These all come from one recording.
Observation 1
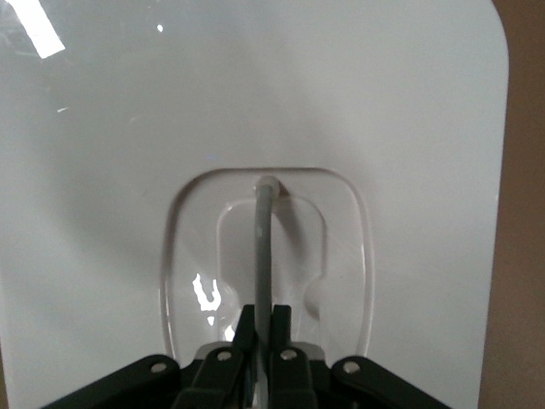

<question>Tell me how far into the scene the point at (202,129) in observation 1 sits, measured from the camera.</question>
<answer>around 20.0 centimeters</answer>
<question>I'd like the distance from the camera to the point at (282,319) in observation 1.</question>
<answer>around 14.8 centimeters</answer>
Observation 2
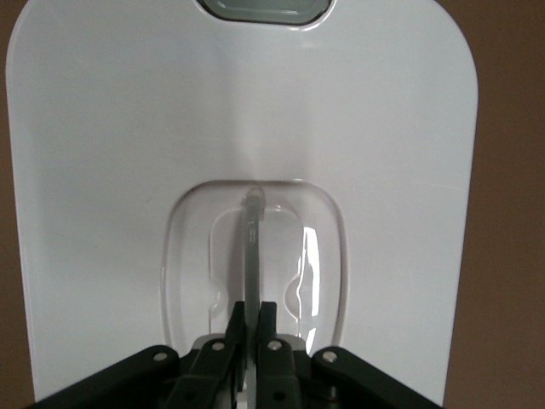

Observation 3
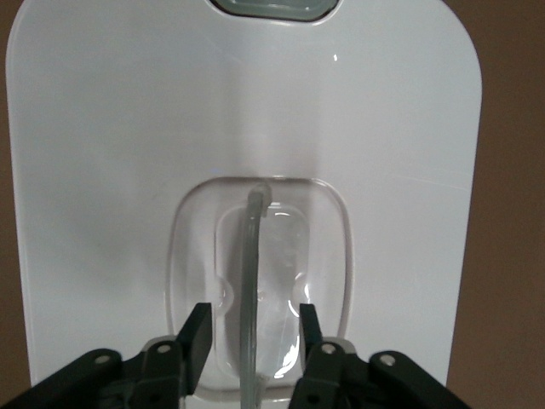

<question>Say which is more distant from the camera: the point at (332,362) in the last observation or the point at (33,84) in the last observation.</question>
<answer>the point at (33,84) in the last observation</answer>
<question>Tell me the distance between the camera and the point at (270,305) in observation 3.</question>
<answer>around 17.7 centimeters</answer>
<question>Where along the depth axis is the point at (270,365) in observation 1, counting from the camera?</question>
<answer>around 11.6 centimeters</answer>
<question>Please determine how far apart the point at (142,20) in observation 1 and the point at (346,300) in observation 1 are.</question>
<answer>around 18.6 centimeters</answer>
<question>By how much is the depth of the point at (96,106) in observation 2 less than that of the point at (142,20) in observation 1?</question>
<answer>3.0 centimeters</answer>
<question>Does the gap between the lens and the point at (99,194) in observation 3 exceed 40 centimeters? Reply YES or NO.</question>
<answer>NO</answer>
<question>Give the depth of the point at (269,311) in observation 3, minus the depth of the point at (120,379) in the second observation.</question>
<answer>7.9 centimeters</answer>
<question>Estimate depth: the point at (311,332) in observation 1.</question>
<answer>around 21.6 centimeters</answer>
